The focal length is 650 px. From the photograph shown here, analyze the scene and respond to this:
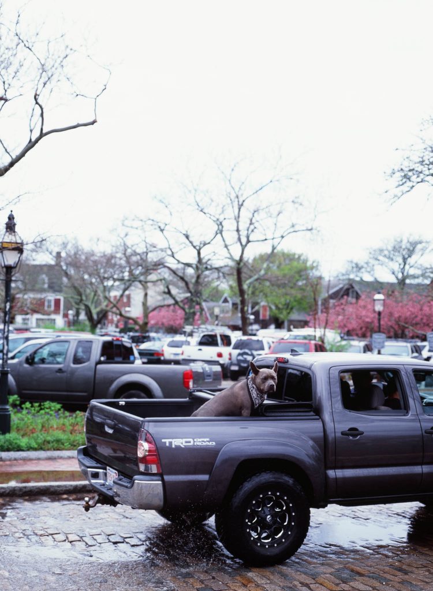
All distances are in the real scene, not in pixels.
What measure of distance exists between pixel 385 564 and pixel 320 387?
1589 millimetres

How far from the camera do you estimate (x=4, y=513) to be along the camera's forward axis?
22.6 feet

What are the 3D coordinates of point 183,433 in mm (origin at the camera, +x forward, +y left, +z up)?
(5152, 263, -1090)

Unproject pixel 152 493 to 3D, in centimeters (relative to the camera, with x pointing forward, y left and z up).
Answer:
(499, 49, -151)

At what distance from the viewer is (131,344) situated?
46.2 ft

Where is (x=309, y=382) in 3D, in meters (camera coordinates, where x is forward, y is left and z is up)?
(6.07, -0.86, -0.82)

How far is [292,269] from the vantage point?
75.7m

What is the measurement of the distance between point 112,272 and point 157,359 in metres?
21.9

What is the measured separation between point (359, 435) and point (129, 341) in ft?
30.2

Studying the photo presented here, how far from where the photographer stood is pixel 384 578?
5211 mm

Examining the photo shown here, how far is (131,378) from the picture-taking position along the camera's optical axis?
1191cm

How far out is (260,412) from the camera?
5734 millimetres

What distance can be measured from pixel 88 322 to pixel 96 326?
23.1 m

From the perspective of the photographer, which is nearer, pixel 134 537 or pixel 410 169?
pixel 134 537

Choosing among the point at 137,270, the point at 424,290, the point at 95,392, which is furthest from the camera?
the point at 424,290

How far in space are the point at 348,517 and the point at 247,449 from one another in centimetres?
252

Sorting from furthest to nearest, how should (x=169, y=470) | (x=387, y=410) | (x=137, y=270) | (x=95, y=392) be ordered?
(x=137, y=270) > (x=95, y=392) > (x=387, y=410) > (x=169, y=470)

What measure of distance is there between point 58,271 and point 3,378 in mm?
44374

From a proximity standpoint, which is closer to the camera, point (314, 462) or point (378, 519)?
point (314, 462)

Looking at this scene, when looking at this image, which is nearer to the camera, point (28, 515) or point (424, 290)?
point (28, 515)

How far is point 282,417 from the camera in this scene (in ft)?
18.3

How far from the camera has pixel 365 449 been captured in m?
5.73

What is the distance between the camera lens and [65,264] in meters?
48.3
